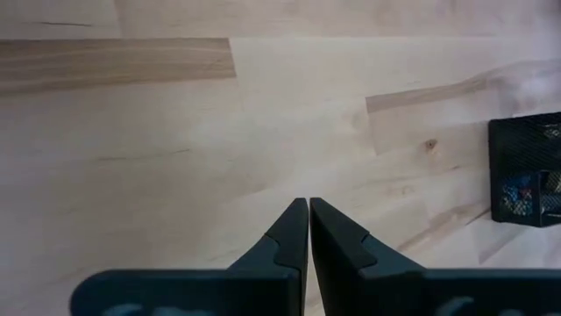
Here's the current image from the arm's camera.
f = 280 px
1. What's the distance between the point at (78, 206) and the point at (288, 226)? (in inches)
~4.1 in
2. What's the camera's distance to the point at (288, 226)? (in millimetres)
~79 mm
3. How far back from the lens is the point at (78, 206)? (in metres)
~0.125 m
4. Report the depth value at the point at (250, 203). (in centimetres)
~16.3 cm
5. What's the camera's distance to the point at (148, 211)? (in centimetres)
~13.8 cm
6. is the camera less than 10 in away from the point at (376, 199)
yep
